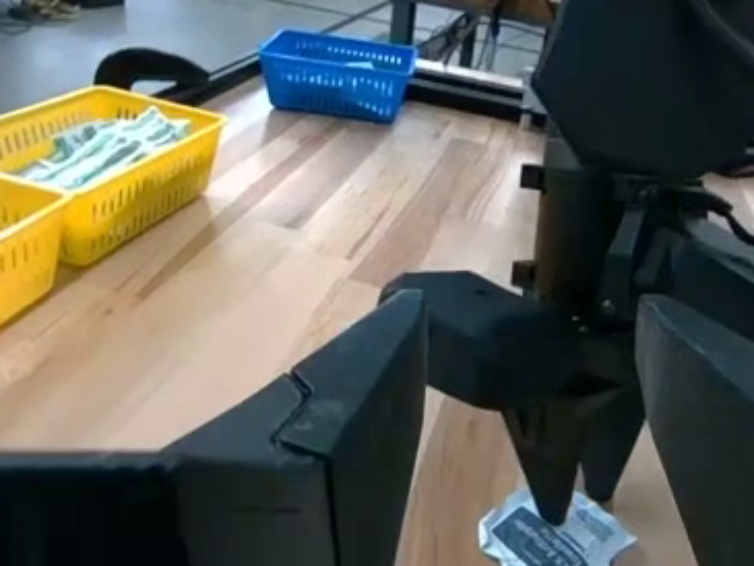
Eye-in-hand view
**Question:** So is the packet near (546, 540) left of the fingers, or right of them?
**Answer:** right

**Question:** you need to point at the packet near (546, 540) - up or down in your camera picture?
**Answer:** down

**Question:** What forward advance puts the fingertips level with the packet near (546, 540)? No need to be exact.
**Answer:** about 0.12 m

